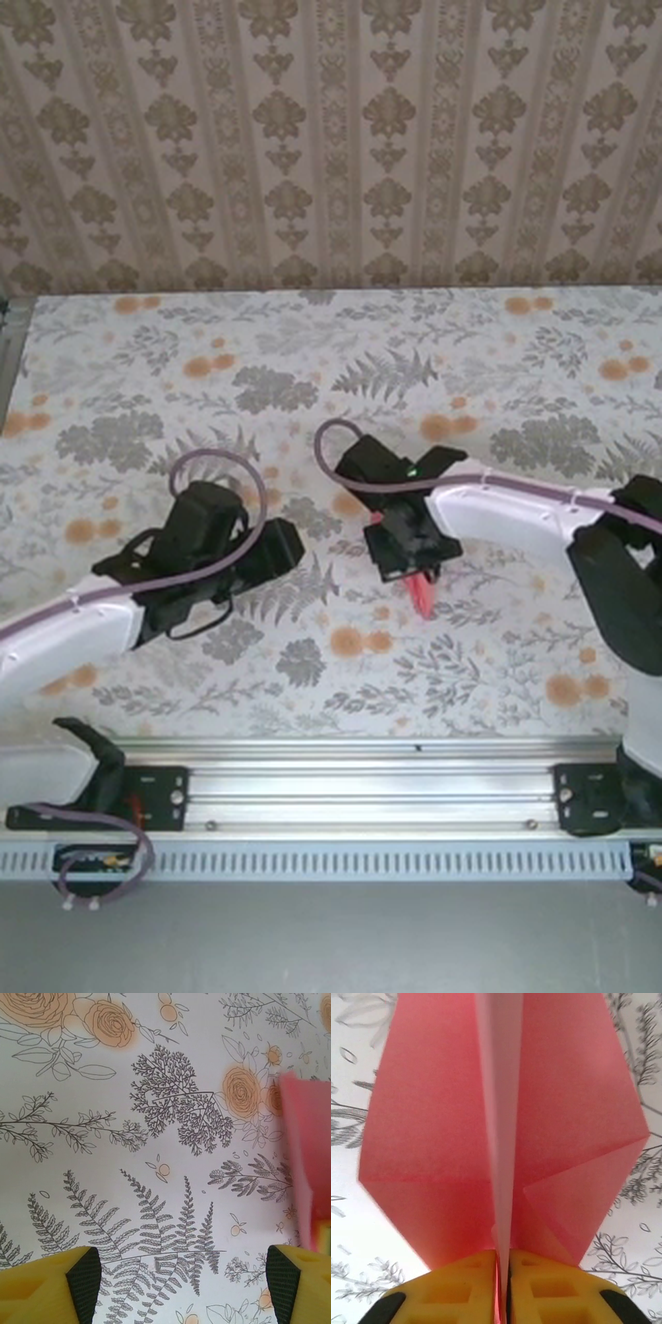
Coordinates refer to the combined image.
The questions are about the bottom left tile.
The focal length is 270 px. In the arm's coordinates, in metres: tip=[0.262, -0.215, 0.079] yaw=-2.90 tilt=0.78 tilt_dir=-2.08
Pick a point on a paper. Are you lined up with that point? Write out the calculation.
Paper: at (327, 1145)
Going straight down, the gripper lands at: (116, 1231)
Error right in the image ≈ 0.180 m
Error up in the image ≈ 0.056 m
Image right, in the arm's axes = (cos(yaw), sin(yaw)) = (cos(-2.90), sin(-2.90)) = (-0.971, -0.239)
Image up, in the arm's axes = (-sin(yaw), cos(yaw)) = (0.239, -0.971)
Move = error right × image right + error up × image up = 0.180 × (-0.971, -0.239) + 0.056 × (0.239, -0.971) = (-0.161, -0.097) m
New position = tip + move = (0.262, -0.215) + (-0.161, -0.097) = (0.101, -0.312) m
Length of the move = √((-0.161)² + (-0.097)²) = 0.188 m
Lined up (within 0.02 m)? 0.188 ≥ 0.02, so no
